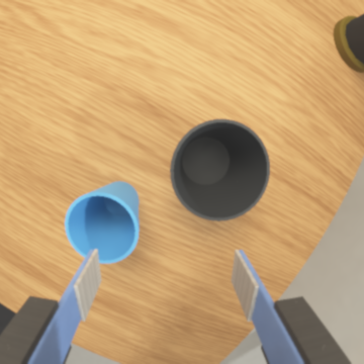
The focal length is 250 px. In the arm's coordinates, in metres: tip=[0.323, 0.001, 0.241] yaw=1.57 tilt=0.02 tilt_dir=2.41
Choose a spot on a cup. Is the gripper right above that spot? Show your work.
Cup: at (104, 222)
Where the gripper would land: (165, 197)
Gap right in the picture ~ -0.070 m
Gap up in the picture ~ -0.021 m
Picture right, in the arm's axes = (cos(yaw), sin(yaw)) = (cos(1.57), sin(1.57)) = (0.001, 1.000)
Picture up, in the arm's axes = (-sin(yaw), cos(yaw)) = (-1.000, 0.001)
Move = gap right * picture right + gap up * picture up = -0.070 * (0.001, 1.000) + (-0.021) * (-1.000, 0.001) = (0.021, -0.070) m
New position = tip + move = (0.323, 0.001) + (0.021, -0.070) = (0.344, -0.069) m
Distance to move = sqrt(0.021**2 + (-0.070)**2) = 0.073 m
Lined up (within 0.02 m)? 0.073 >= 0.02, so no
